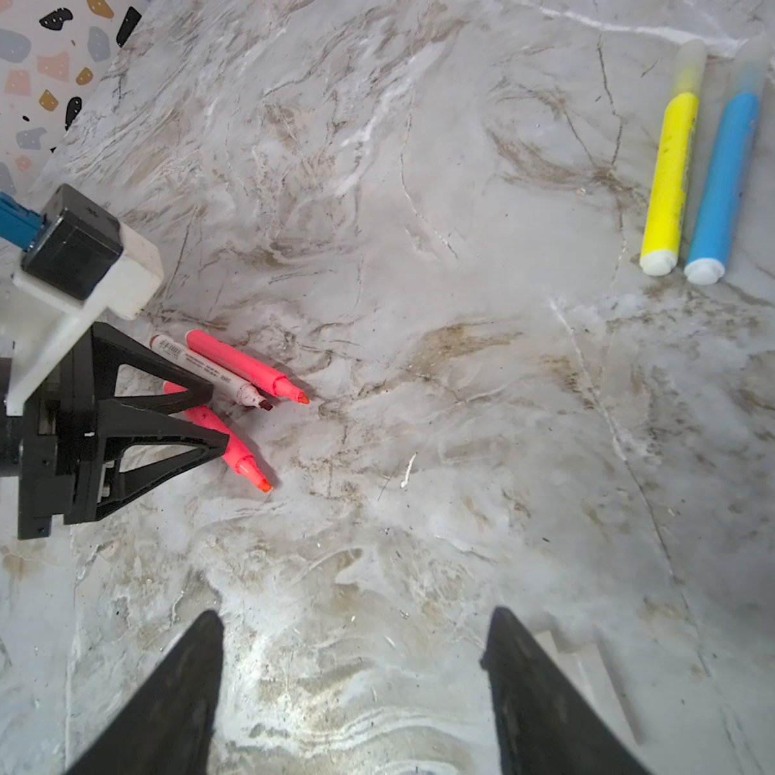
Input: If you push the yellow pen at x=671, y=175 toward the centre of the photo, on which side of it are you, left or right?
Output: right
Input: Is the gripper's right side, from the camera's view, the side facing the blue pen at x=723, y=181?
Output: yes
